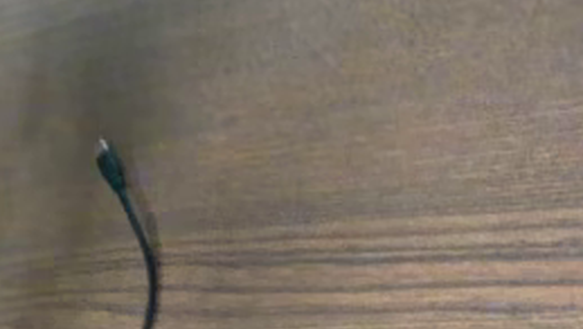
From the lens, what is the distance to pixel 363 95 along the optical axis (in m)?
0.317

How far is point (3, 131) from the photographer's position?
385mm

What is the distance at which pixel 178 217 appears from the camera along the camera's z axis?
0.326 metres

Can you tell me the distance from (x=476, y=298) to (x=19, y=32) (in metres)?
0.289

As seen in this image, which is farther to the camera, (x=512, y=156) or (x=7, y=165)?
(x=7, y=165)

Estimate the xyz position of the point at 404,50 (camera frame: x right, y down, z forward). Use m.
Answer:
(0.045, -0.047, 0.318)

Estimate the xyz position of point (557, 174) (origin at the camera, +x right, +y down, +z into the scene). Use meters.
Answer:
(0.094, 0.004, 0.278)

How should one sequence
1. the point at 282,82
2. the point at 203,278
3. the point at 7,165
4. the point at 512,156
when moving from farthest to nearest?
the point at 7,165 > the point at 282,82 > the point at 203,278 > the point at 512,156

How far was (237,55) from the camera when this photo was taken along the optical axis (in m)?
0.347

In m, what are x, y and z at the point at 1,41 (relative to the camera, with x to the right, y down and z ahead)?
(-0.168, -0.071, 0.410)

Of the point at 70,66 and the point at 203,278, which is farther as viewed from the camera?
the point at 70,66

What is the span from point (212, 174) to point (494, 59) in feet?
0.410

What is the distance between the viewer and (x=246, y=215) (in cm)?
31.5

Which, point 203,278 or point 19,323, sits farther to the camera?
point 19,323

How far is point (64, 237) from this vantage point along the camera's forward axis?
345mm

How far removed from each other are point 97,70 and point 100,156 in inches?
1.97

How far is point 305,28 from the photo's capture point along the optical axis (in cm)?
33.9

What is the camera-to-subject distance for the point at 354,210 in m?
0.299

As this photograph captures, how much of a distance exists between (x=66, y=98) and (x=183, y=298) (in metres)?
0.134

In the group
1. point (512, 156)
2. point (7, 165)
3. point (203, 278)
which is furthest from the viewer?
point (7, 165)

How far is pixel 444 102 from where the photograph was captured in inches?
11.94

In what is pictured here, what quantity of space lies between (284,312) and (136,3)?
187mm

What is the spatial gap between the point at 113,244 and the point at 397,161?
0.440 feet
